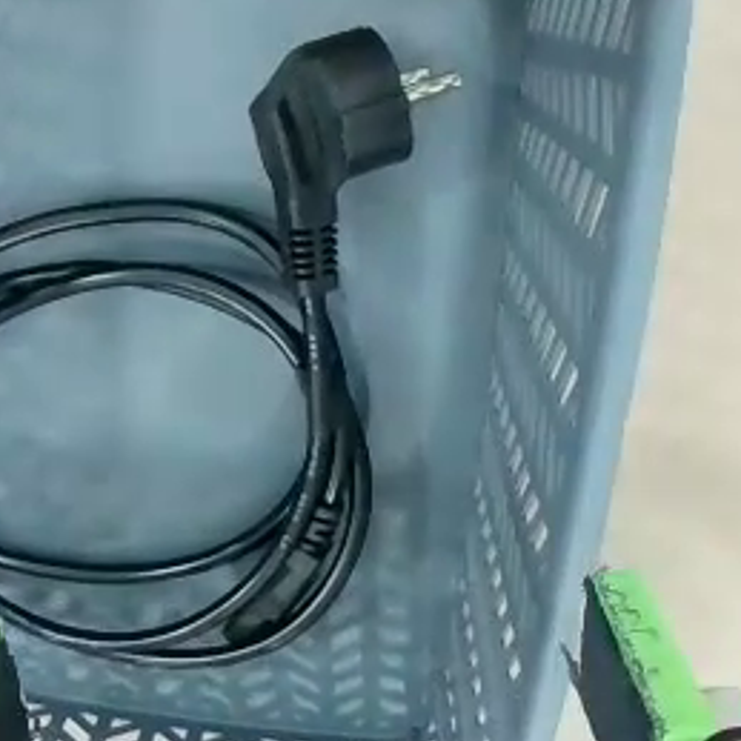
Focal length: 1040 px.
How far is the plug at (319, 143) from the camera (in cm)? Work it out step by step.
True size ≈ 3.4 cm
Edge pixels: (252, 102), (364, 171)
Size in the image = √((364 - 252)² + (171 - 102)²) = 132 px
Distance = focal length × true size / size in the image = 1040 × 3.4 / 132 = 26.8 cm
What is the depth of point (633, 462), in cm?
31.9
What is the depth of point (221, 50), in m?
0.286
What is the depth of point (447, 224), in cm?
29.7
